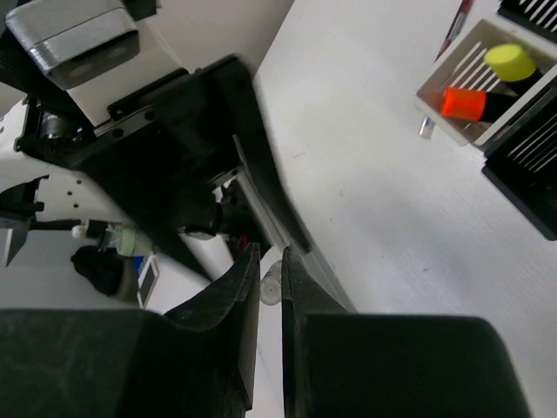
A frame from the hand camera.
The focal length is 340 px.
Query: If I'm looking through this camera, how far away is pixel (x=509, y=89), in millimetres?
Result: approximately 307 millimetres
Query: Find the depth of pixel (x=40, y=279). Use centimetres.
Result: approximately 273.1 centimetres
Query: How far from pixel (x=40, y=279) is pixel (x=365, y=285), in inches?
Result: approximately 123.6 inches
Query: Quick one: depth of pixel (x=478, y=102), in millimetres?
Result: approximately 301 millimetres
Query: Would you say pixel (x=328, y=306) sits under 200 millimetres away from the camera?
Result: yes
